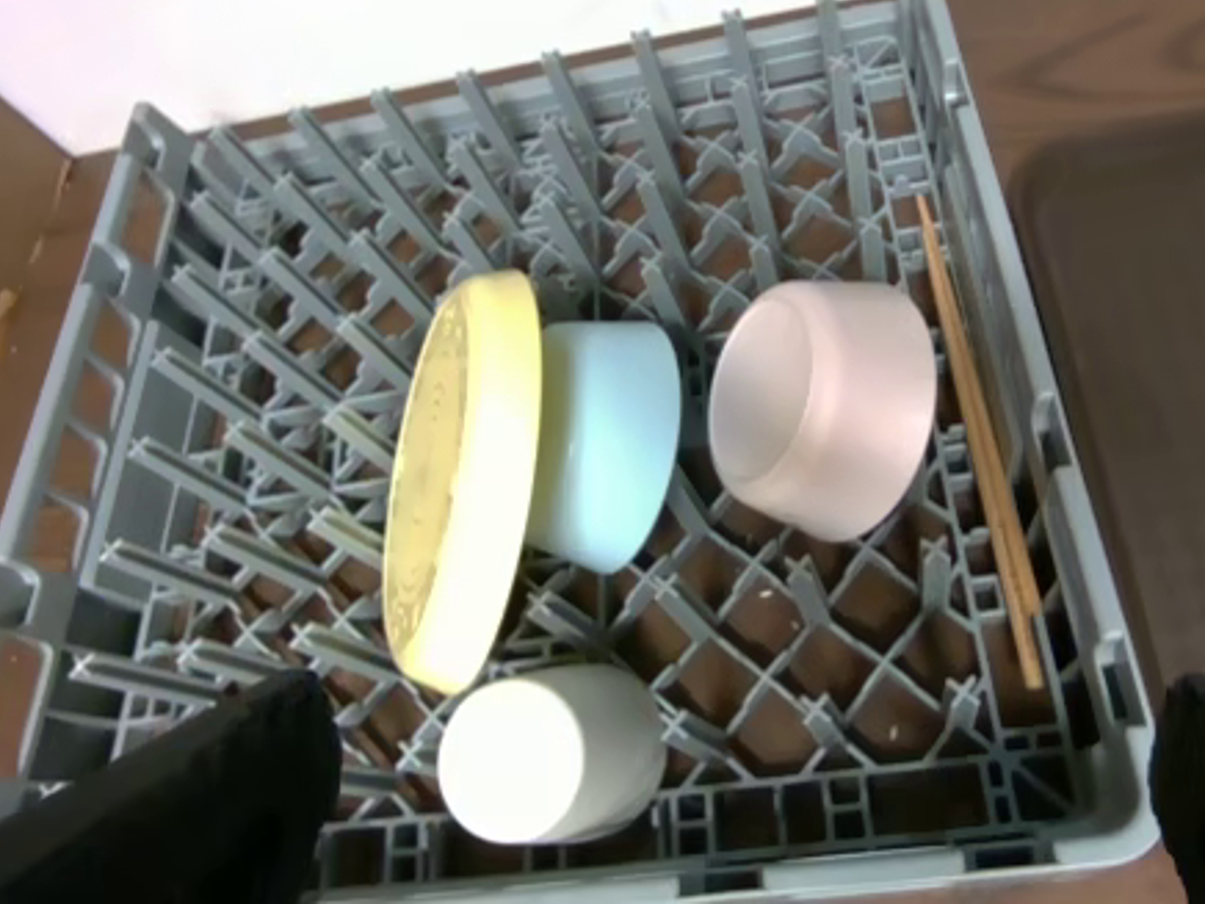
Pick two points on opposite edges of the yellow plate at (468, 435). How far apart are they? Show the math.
Real size ≈ 16.1 cm
Opposite edges: (432, 685), (491, 275)
Apparent size = √((491 − 432)² + (685 − 275)²) = 414 px
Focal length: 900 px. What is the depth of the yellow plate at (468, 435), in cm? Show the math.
Depth = focal length × real size / apparent size = 900 × 16.1 / 414 = 35.0 cm
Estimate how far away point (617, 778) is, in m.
0.349
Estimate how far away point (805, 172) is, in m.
0.539
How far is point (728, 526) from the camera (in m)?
0.453
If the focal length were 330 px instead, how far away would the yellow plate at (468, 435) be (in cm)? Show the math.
Depth = focal length × real size / apparent size = 330 × 16.1 / 414 = 12.8 cm
